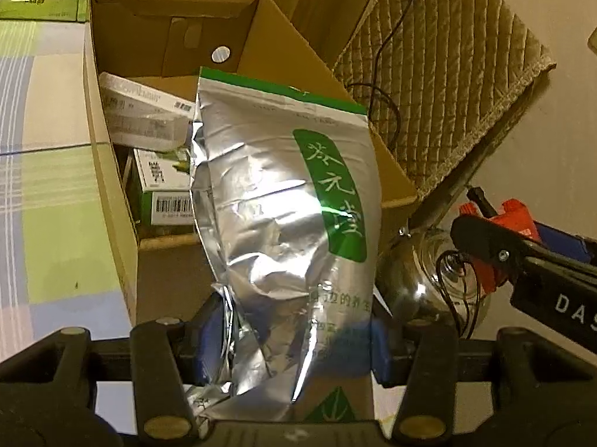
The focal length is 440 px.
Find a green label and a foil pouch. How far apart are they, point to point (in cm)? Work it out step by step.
Green label: pixel (335, 185), depth ≈ 14.6 cm
Foil pouch: pixel (286, 198), depth ≈ 14.0 cm
Gap across the image ≈ 1.7 cm
Depth gap = 14.6 - 14.0 = 0.6 cm
Distance = sqrt(gap across the image^2 + depth gap^2) = sqrt(1.7^2 + 0.6^2) = 1.8 cm
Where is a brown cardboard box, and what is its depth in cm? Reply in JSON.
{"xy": [150, 35], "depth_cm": 46.2}
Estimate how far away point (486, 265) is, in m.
0.191
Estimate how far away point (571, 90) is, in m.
0.632
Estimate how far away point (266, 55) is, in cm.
49.7
